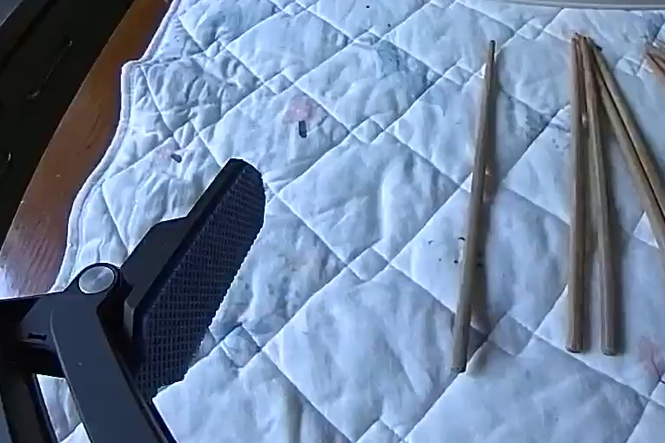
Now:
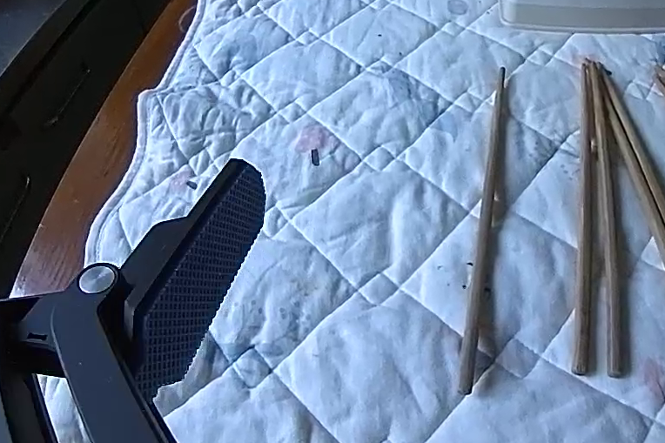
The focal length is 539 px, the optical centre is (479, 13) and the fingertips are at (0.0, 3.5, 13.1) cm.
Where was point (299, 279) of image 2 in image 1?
[287, 254]
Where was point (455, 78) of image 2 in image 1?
[444, 51]
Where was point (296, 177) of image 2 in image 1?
[283, 148]
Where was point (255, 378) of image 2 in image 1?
[243, 357]
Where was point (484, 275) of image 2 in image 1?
[476, 251]
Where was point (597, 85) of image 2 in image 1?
[588, 60]
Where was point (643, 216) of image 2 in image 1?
[636, 193]
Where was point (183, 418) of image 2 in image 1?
[170, 400]
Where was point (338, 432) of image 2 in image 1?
[329, 413]
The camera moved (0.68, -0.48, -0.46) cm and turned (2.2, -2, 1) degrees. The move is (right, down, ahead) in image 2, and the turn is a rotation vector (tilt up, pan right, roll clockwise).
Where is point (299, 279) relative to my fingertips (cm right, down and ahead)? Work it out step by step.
Match in image 1: (287, 254)
Lens distortion: too large to triangulate
Depth ≈ 23.7 cm
Right of the camera ≈ -9.1 cm
Down from the camera ≈ 13.4 cm
From the fingertips = (right, down, depth) - fingertips = (-9.1, 13.4, 23.7) - (0.0, 3.5, 13.1) = (-9.1, 9.9, 10.6) cm
Would the fingertips close on that exact spot? no
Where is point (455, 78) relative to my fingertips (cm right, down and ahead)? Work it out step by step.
Match in image 1: (444, 51)
Lens distortion: small
Without the rotation = (444, 51) rotated by (-2.2, 2, -1) degrees = (464, 72)
Disparity in x = 464 - 455 = 9 px, too small to triangulate
Depth ≈ 38.5 cm
Right of the camera = (x - centre x) × depth / focal length = (455 - 479) × 38.5 / 539 = -1.7 cm
Down from the camera = (y - centre y) × depth / focal length = (78 - 13) × 38.5 / 539 = 4.6 cm
From the fingertips = (right, down, depth) - fingertips = (-1.7, 4.6, 38.5) - (0.0, 3.5, 13.1) = (-1.7, 1.1, 25.4) cm
Would the fingertips close on that exact spot? no
